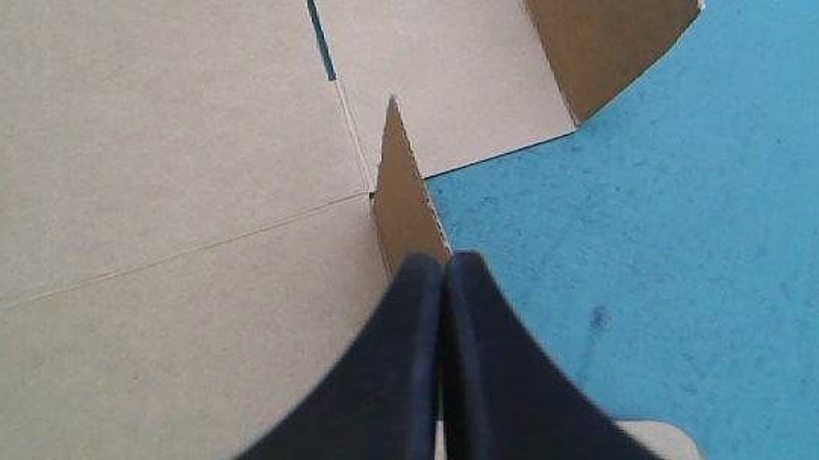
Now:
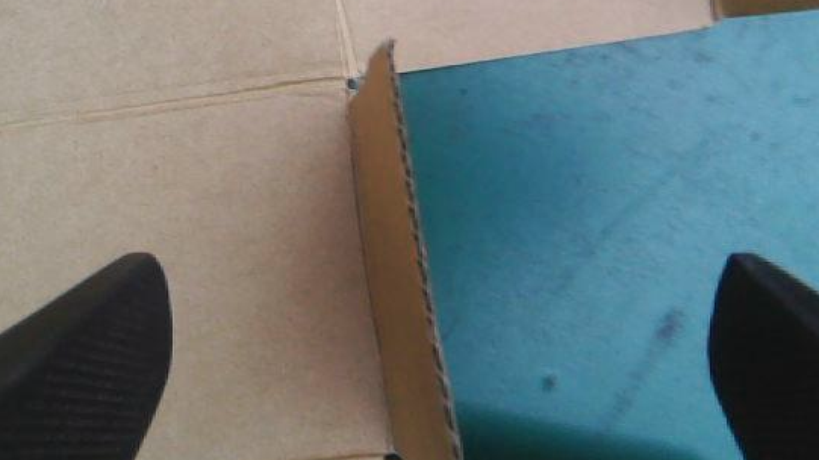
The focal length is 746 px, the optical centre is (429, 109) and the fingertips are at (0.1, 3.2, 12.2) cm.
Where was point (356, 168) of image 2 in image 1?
[382, 240]
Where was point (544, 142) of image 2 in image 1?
[494, 213]
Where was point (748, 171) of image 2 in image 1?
[620, 210]
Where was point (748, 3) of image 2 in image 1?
[588, 109]
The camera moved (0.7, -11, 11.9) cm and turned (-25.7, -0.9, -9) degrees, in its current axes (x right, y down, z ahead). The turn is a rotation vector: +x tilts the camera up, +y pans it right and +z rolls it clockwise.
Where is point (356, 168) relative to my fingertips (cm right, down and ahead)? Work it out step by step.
Same point in image 1: (382, 240)
Lens distortion: small
Corrected for the turn = (382, 240) rotated by (25.7, 0.9, 9) degrees = (400, -108)
Parallax in y = -108 − 168 = -276 px
Pixels from centre = -108 − 109 = -217 px
Depth = (focal length × move down − pixels from centre × move ahead) ÷ parallax = (746 × (-11) − (-217) × 11.9) ÷ (-276) = (-8206 − (-2582.3)) ÷ (-276) = -5623.7 ÷ (-276) = 20.4 cm
Right of the camera = (x − centre x) × depth ÷ focal length = (356 − 429) × 20.4 ÷ 746 = -2.0 cm
Down from the camera = (y − centre y) × depth ÷ focal length = (168 − 109) × 20.4 ÷ 746 = 1.6 cm
From the fingertips = (right, down, depth) − fingertips = (-2.0, 1.6, 20.4) − (0.1, 3.2, 12.2) = (-2.1, -1.6, 8.2) cm
Would the fingertips close on that exact spot? no
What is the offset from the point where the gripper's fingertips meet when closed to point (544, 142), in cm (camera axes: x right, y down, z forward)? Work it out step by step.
Same point in image 1: (494, 213)
Lens distortion: small
Corrected for the turn = (494, 213) rotated by (25.7, 0.9, 9) degrees = (518, -118)
Parallax in y = -118 − 142 = -260 px
Pixels from centre = -118 − 109 = -227 px
Depth = (focal length × move down − pixels from centre × move ahead) ÷ parallax = (746 × (-11) − (-227) × 11.9) ÷ (-260) = (-8206 − (-2701.3)) ÷ (-260) = -5504.7 ÷ (-260) = 21.2 cm
Right of the camera = (x − centre x) × depth ÷ focal length = (544 − 429) × 21.2 ÷ 746 = 3.3 cm
Down from the camera = (y − centre y) × depth ÷ focal length = (142 − 109) × 21.2 ÷ 746 = 0.9 cm
From the fingertips = (right, down, depth) − fingertips = (3.3, 0.9, 21.2) − (0.1, 3.2, 12.2) = (3.2, -2.3, 9.0) cm
Would the fingertips close on that exact spot? no
